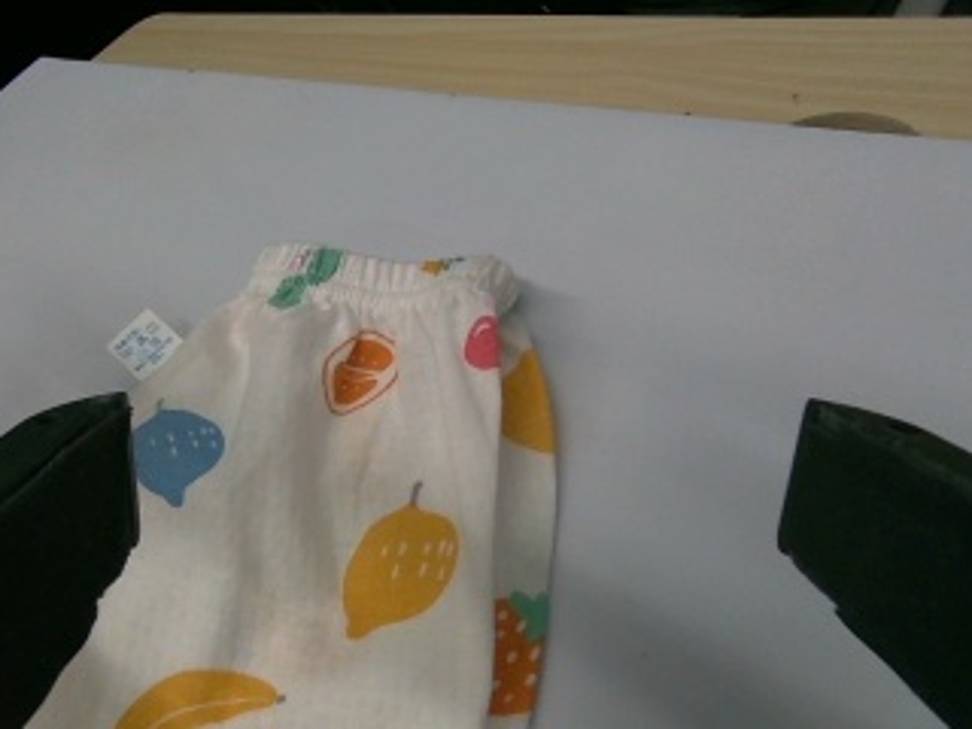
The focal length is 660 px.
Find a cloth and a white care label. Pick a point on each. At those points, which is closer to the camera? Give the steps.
Cloth: at (326, 599), depth ≈ 16.8 cm
White care label: at (144, 344), depth ≈ 24.5 cm
Depths: 16.8 < 24.5
Closer: cloth
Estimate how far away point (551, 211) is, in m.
0.229
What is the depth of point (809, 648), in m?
0.130
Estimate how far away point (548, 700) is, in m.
0.140
